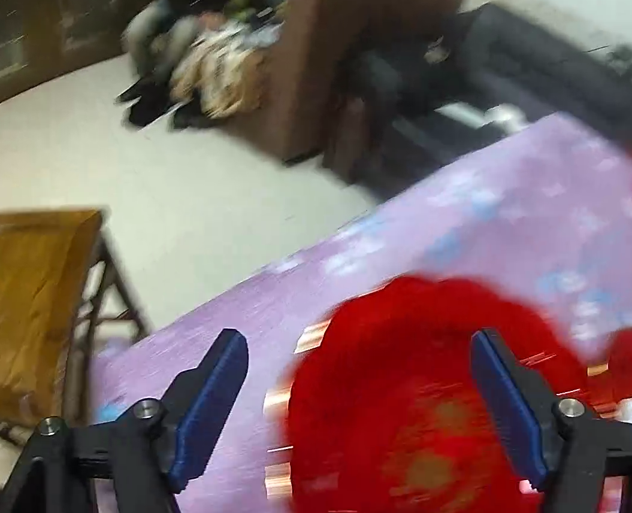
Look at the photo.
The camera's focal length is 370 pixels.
Prompt: dist pixel (245, 461) to pixel (218, 81)? I need it in cm.
Response: 161.0

Prompt: I need to know which is nearer the camera, the brown sofa at pixel (328, 41) or the purple tablecloth at pixel (495, 214).
Response: purple tablecloth

Prompt: How far from the camera would you say pixel (306, 218) is? I need it in cm.
Response: 137.4

Prompt: Okay, pixel (218, 81) versus pixel (435, 370): which one's closer to the camera?
Response: pixel (435, 370)

Prompt: How long would a straight line from the brown sofa at pixel (328, 41) to the purple tablecloth at pixel (495, 214) be? I need it in cm.
Response: 106.5

Prompt: How far is pixel (120, 161) from me, looking through this camera? I need it in cm.
Response: 144.0

Prompt: Depth-wise, pixel (230, 191) or pixel (245, 461): which comes first?
Response: pixel (245, 461)

